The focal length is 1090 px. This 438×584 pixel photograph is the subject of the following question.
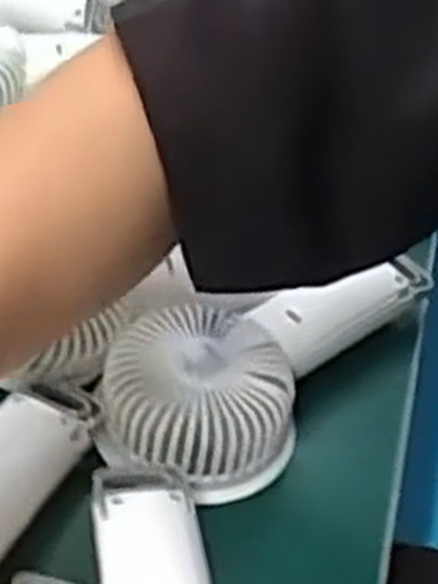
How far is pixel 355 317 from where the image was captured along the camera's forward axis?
0.51 metres

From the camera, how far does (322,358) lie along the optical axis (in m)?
0.51

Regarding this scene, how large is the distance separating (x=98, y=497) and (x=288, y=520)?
89 mm

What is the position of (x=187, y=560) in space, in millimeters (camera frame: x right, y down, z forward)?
(-12, 102, 407)

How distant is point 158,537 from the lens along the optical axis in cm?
41.1

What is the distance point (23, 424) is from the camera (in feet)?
1.44

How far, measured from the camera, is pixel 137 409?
1.502 feet

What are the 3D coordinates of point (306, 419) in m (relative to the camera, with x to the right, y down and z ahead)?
(0.040, 0.059, 0.502)

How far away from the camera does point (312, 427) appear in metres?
0.50

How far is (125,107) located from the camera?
37.4cm

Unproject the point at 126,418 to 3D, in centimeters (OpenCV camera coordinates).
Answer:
(-3.9, 5.3, 45.8)

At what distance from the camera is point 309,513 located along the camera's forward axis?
47.4cm

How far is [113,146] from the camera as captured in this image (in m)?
0.36
